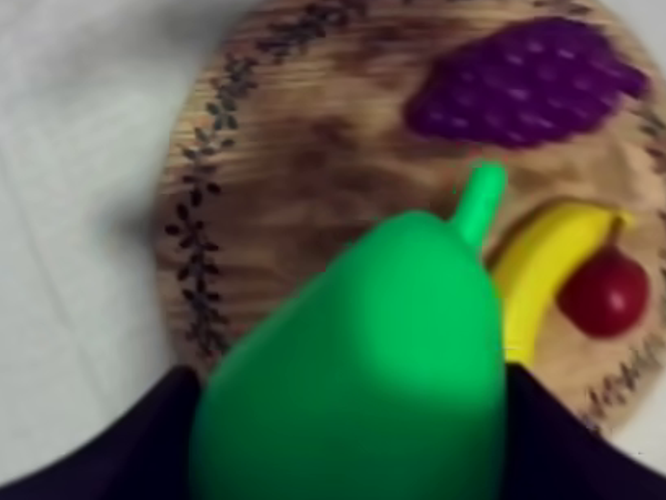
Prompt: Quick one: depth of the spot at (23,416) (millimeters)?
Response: Approx. 312 mm

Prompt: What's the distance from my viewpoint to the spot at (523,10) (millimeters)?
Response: Approx. 310 mm

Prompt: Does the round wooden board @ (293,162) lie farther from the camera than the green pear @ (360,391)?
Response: Yes

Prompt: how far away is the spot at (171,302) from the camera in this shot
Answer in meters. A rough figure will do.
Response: Approx. 0.31 m

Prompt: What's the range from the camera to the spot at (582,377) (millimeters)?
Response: Approx. 333 mm

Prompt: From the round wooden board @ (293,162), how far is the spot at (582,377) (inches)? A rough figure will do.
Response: Approx. 8 in

